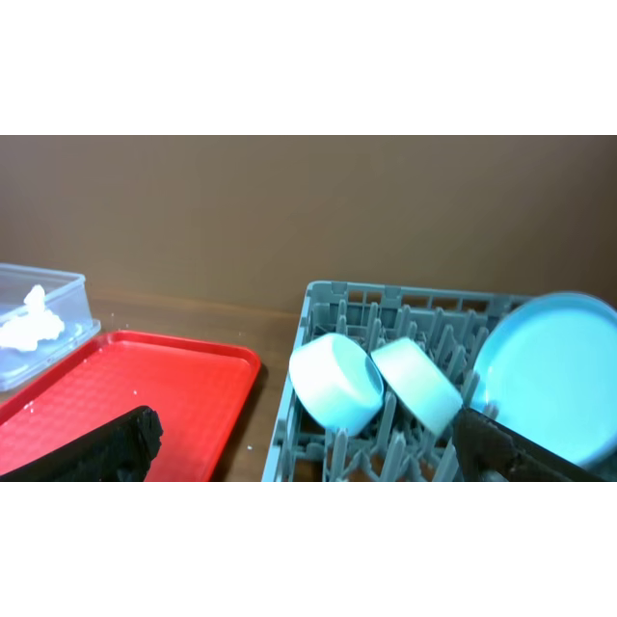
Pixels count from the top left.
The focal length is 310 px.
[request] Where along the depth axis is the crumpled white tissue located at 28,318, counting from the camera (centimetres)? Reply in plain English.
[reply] Roughly 44.7 centimetres.
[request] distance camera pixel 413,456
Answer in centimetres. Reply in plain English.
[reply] Somewhere near 33.4 centimetres.
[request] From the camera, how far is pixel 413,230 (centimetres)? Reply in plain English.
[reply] I'd estimate 53.6 centimetres.
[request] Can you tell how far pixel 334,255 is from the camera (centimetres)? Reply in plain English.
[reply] About 58.4 centimetres from the camera.
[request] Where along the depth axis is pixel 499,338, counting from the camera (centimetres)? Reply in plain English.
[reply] Depth: 39.7 centimetres.
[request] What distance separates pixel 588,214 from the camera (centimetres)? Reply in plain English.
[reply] Approximately 47.3 centimetres.
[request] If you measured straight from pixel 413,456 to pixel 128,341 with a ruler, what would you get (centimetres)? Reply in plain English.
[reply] Straight line: 48.4 centimetres.
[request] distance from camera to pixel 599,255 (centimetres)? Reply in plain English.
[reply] 49.7 centimetres, roughly.
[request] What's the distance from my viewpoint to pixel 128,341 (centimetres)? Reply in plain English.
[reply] 54.4 centimetres, roughly.
